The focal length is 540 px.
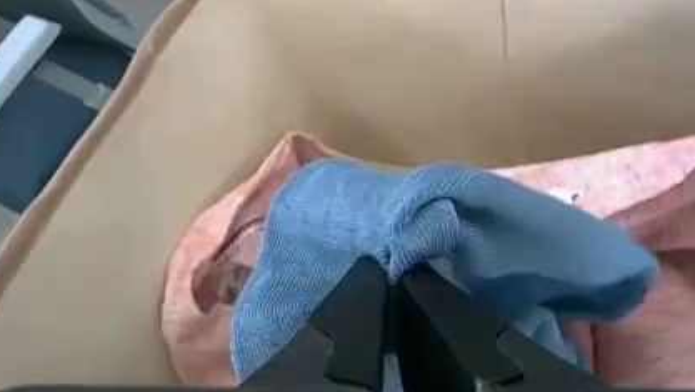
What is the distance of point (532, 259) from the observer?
118 millimetres

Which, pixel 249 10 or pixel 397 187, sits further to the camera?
pixel 249 10

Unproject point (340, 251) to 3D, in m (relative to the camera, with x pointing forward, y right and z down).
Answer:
(0.114, -0.002, 0.012)

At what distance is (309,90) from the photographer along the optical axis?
0.352 metres

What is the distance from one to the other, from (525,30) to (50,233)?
23.6 cm

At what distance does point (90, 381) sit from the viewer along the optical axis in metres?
0.252

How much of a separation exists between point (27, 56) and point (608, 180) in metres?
0.954

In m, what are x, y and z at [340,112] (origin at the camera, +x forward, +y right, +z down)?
(0.367, -0.005, -0.057)

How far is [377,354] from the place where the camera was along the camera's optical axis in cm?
6.8

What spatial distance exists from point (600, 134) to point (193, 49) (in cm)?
22.2

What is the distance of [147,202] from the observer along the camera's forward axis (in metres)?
0.265

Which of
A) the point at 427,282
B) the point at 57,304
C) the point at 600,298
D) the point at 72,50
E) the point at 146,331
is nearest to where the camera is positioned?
the point at 427,282

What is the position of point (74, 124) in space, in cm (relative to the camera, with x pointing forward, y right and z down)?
(111.9, -58.1, -15.2)

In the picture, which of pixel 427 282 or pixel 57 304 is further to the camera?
pixel 57 304

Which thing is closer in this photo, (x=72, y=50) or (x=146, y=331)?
(x=146, y=331)

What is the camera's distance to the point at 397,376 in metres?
0.100

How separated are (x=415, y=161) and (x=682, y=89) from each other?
17.2 centimetres

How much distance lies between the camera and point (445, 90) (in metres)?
0.314

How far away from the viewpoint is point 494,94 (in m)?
0.303

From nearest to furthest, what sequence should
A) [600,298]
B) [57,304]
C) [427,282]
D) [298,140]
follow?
[427,282] < [600,298] < [57,304] < [298,140]

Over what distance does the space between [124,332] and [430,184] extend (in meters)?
0.216

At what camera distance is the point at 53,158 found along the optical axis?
1.115 metres

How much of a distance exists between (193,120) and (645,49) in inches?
8.64
